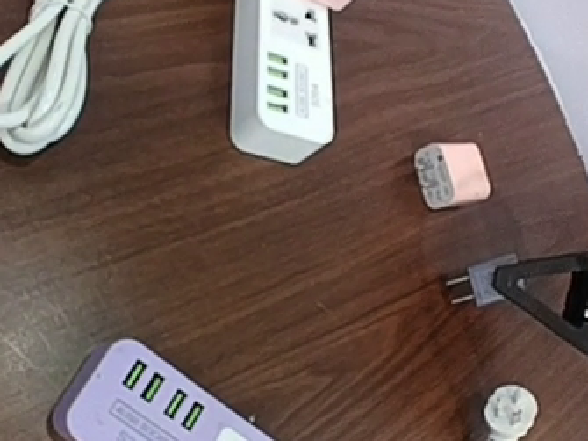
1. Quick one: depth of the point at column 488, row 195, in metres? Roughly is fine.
0.45 metres
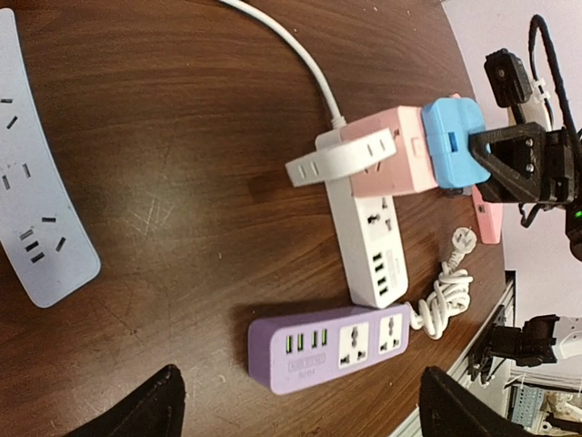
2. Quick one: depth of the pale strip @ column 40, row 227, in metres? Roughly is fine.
0.11 metres
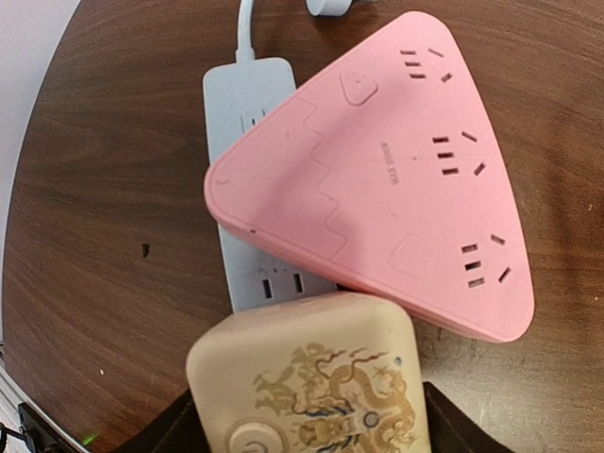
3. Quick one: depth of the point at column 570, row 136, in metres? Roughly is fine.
0.13 metres
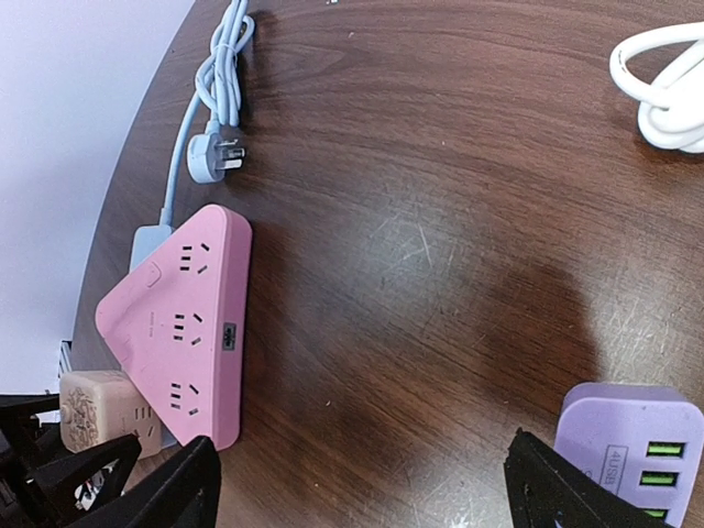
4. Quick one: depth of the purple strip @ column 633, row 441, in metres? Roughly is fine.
0.08 metres
